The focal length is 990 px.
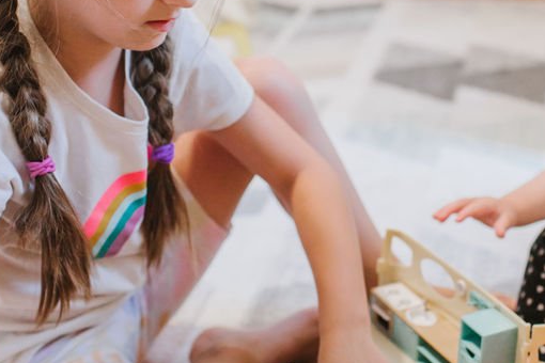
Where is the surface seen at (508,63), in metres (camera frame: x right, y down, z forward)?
(0.44, -0.22, 1.81)

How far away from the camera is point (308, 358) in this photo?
97 cm

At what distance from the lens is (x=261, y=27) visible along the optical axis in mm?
2051

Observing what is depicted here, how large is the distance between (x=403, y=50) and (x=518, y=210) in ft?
3.22

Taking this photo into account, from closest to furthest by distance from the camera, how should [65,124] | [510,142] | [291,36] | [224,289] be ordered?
[65,124], [224,289], [510,142], [291,36]

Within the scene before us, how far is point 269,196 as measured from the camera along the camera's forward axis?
132 cm

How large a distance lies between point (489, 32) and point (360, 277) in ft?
4.20

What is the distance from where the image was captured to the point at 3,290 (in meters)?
0.79

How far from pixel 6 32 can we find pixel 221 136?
0.25m

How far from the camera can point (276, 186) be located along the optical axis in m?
0.91

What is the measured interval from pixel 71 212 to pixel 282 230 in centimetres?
52

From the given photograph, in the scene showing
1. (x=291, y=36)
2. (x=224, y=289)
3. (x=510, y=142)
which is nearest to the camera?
(x=224, y=289)

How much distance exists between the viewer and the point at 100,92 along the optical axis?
30.4 inches

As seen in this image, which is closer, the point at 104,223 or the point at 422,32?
the point at 104,223

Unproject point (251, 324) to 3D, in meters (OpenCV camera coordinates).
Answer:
(-0.02, 0.15, 1.05)

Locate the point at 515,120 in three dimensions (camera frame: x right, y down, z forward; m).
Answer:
(0.38, -0.10, 1.54)

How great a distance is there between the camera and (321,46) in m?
1.93

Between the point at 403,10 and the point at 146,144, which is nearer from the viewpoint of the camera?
the point at 146,144

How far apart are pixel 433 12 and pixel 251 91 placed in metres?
1.35

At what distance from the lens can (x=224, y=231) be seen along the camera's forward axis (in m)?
0.97

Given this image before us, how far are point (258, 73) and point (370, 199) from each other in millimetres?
400

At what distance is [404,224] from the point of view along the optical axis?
4.04 feet

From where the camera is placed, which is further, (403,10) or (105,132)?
(403,10)
